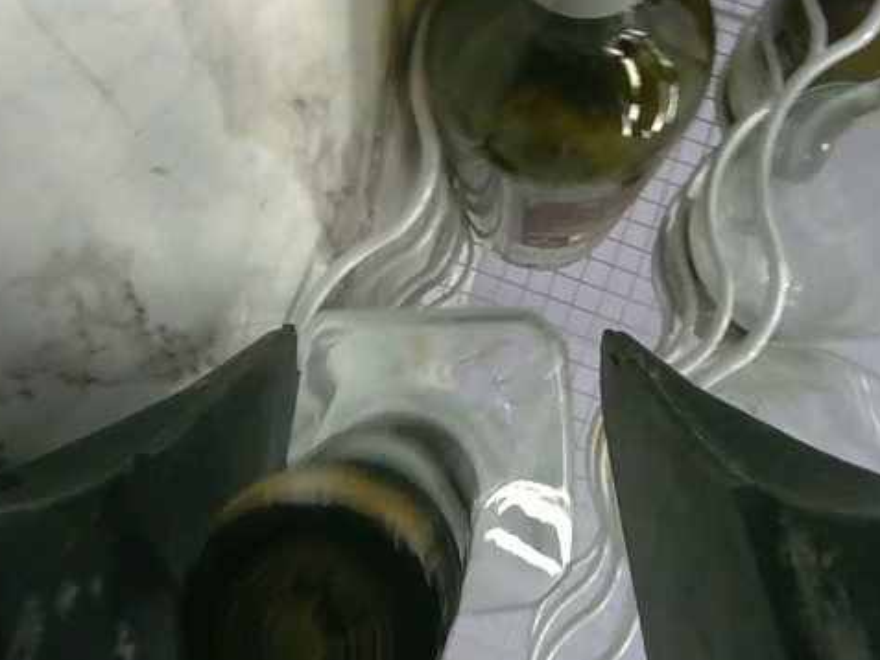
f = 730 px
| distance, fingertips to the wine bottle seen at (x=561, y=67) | 2.6 in |
